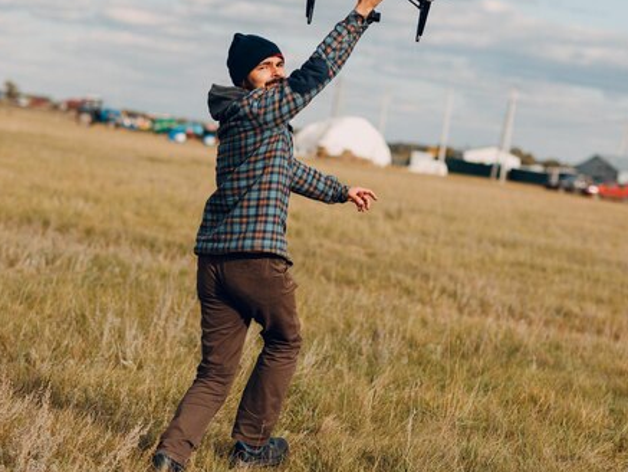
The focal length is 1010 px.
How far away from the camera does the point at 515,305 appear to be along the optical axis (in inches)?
442

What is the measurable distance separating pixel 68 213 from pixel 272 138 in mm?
11133

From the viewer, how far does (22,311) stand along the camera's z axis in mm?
6978

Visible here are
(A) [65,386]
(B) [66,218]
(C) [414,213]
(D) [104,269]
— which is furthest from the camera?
(C) [414,213]

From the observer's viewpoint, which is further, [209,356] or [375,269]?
[375,269]

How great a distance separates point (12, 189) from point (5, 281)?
1022cm

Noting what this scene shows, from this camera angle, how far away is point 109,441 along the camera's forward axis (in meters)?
4.48

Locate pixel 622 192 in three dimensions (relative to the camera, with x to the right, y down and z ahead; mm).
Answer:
(21336, -3029, 69957)

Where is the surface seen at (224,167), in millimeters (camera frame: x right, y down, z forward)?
(-389, -298, 4409)

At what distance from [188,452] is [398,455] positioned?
114 cm

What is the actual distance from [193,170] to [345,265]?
2278 cm

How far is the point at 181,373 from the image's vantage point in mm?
5806

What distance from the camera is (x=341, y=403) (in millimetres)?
5753

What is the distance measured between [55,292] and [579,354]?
4.30 metres

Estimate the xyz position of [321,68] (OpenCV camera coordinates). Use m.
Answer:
(0.03, -0.68, 4.12)

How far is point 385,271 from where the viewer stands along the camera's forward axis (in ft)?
42.1

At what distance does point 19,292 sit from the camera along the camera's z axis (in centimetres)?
756

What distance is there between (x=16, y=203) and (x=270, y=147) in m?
11.8

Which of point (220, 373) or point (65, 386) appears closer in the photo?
point (220, 373)

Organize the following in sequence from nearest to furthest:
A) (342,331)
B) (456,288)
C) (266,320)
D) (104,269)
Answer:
(266,320)
(342,331)
(104,269)
(456,288)

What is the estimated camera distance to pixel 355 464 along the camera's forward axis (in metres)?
4.74

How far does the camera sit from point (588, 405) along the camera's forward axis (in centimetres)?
643

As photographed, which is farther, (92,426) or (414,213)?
(414,213)
